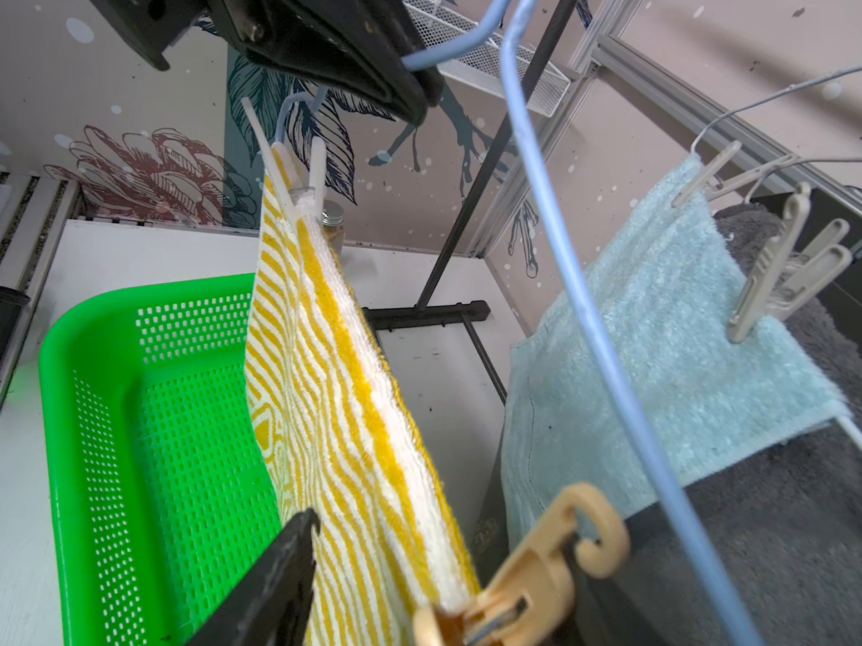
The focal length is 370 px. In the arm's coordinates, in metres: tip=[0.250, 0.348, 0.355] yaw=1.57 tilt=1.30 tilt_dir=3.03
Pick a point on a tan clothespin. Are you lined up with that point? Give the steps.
Tan clothespin: pixel (524, 603)
Going straight down, the gripper lands at: (403, 552)
Offset right in the picture: about 0.016 m
Offset up in the picture: about -0.016 m
Picture right, in the arm's axes = (cos(yaw), sin(yaw)) = (cos(1.57), sin(1.57)) = (0.001, 1.000)
Picture up, in the arm's axes = (-sin(yaw), cos(yaw)) = (-1.000, 0.001)
Move = offset right * picture right + offset up * picture up = 0.016 * (0.001, 1.000) + (-0.016) * (-1.000, 0.001) = (0.016, 0.016) m
Target = tip + move = (0.250, 0.348) + (0.016, 0.016) = (0.266, 0.364) m
Length of the move = sqrt(0.016^2 + 0.016^2) = 0.023 m
Lined up (within 0.02 m)? 0.023 >= 0.02, so no
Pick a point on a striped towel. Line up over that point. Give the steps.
Striped towel: pixel (347, 460)
Going straight down, the gripper lands at: (403, 552)
Offset right in the picture: about -0.015 m
Offset up in the picture: about 0.040 m
Picture right, in the arm's axes = (cos(yaw), sin(yaw)) = (cos(1.57), sin(1.57)) = (0.001, 1.000)
Picture up, in the arm's axes = (-sin(yaw), cos(yaw)) = (-1.000, 0.001)
Move = offset right * picture right + offset up * picture up = -0.015 * (0.001, 1.000) + 0.040 * (-1.000, 0.001) = (-0.040, -0.015) m
Target = tip + move = (0.250, 0.348) + (-0.040, -0.015) = (0.210, 0.333) m
Length of the move = sqrt((-0.040)^2 + (-0.015)^2) = 0.043 m
Already lined up (within 0.02 m)? 0.043 >= 0.02, so no
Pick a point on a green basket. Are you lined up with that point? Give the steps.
Green basket: pixel (165, 506)
Going straight down, the gripper lands at: (403, 552)
Offset right in the picture: about -0.129 m
Offset up in the picture: about 0.105 m
Picture right, in the arm's axes = (cos(yaw), sin(yaw)) = (cos(1.57), sin(1.57)) = (0.001, 1.000)
Picture up, in the arm's axes = (-sin(yaw), cos(yaw)) = (-1.000, 0.001)
Move = offset right * picture right + offset up * picture up = -0.129 * (0.001, 1.000) + 0.105 * (-1.000, 0.001) = (-0.105, -0.129) m
Target = tip + move = (0.250, 0.348) + (-0.105, -0.129) = (0.145, 0.219) m
Length of the move = sqrt((-0.105)^2 + (-0.129)^2) = 0.166 m
Lined up (within 0.02 m)? 0.166 >= 0.02, so no
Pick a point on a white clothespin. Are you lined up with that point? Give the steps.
White clothespin: pixel (772, 300)
Going straight down, the gripper lands at: (403, 552)
Offset right in the picture: about 0.170 m
Offset up in the picture: about 0.112 m
Picture right, in the arm's axes = (cos(yaw), sin(yaw)) = (cos(1.57), sin(1.57)) = (0.001, 1.000)
Picture up, in the arm's axes = (-sin(yaw), cos(yaw)) = (-1.000, 0.001)
Move = offset right * picture right + offset up * picture up = 0.170 * (0.001, 1.000) + 0.112 * (-1.000, 0.001) = (-0.112, 0.170) m
Target = tip + move = (0.250, 0.348) + (-0.112, 0.170) = (0.138, 0.518) m
Length of the move = sqrt((-0.112)^2 + 0.170^2) = 0.204 m
Lined up (within 0.02 m)? 0.204 >= 0.02, so no
